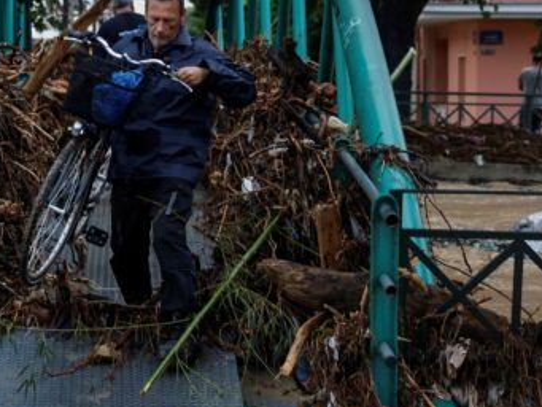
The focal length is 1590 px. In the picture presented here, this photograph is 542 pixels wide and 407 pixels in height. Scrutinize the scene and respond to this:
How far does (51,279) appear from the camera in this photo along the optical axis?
8.06 meters

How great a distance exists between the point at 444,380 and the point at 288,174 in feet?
6.48

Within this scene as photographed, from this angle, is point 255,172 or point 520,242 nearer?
point 520,242

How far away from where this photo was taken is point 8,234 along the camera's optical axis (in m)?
8.51

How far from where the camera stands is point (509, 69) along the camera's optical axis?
45.6m

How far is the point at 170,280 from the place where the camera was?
7642 mm

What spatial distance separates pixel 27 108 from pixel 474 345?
135 inches

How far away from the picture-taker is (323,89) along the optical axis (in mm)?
9043

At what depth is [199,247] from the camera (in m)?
8.88

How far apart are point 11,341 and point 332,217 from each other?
1.70 meters

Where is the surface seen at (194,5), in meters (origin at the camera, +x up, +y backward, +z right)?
(7.03, -56.34, -2.70)

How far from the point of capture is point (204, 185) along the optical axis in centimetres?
887

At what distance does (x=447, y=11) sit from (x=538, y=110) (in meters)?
17.4

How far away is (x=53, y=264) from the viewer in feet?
26.1

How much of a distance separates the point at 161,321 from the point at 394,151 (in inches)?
55.2

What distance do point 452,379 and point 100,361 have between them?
1703mm

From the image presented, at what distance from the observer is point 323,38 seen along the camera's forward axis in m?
10.9

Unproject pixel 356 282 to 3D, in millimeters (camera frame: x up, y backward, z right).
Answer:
(-363, -7412, 392)

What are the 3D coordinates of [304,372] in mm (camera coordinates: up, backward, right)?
(-811, -7678, 157)
